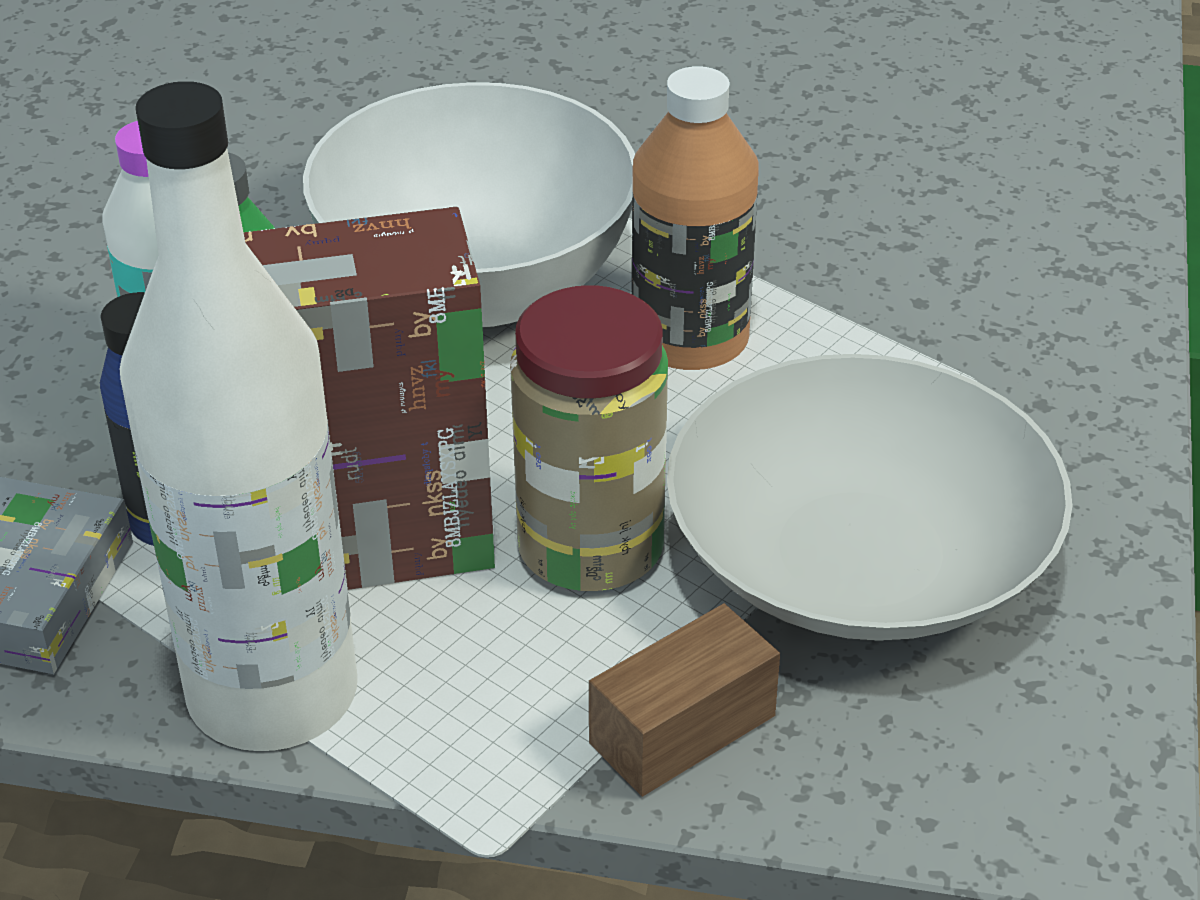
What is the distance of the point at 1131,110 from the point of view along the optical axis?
4.208 ft

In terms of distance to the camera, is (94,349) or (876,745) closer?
(876,745)

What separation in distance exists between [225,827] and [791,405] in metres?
1.188

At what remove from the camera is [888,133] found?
1265 mm

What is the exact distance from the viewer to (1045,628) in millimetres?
961

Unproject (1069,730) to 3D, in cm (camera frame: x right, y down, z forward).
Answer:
(20.4, 12.2, 91.6)

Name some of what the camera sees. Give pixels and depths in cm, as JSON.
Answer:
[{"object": "box", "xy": [397, 386], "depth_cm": 90.4}, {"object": "bowl", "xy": [869, 495], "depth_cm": 101.9}]

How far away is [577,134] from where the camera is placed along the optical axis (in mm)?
1163

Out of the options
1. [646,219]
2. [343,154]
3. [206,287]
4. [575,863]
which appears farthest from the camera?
[343,154]

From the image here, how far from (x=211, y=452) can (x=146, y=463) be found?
37mm

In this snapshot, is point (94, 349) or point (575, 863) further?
point (94, 349)

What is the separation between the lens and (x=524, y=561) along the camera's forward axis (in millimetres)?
983

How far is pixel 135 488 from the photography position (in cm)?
97.8

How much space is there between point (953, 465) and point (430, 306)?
0.286m

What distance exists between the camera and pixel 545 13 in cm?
137.1

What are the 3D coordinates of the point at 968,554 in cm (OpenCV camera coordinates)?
(17.2, 4.9, 98.7)

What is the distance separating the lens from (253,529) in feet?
2.692

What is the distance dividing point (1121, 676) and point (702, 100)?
13.05 inches
